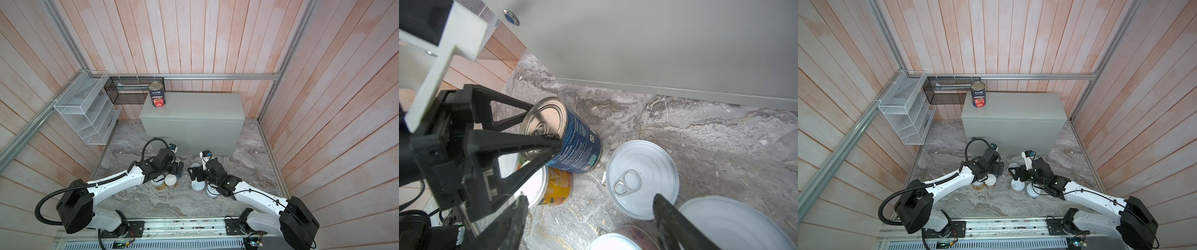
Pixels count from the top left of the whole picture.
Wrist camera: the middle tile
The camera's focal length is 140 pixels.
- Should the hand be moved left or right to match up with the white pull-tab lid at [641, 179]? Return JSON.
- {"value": "right"}
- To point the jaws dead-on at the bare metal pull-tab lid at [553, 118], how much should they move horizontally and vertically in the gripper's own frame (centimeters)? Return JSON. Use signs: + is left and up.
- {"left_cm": 4.3, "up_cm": 1.1}
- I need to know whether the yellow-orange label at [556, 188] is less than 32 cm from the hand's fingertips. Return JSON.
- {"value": true}
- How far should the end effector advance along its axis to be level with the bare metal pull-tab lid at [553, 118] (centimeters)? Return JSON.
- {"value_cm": 10.1}
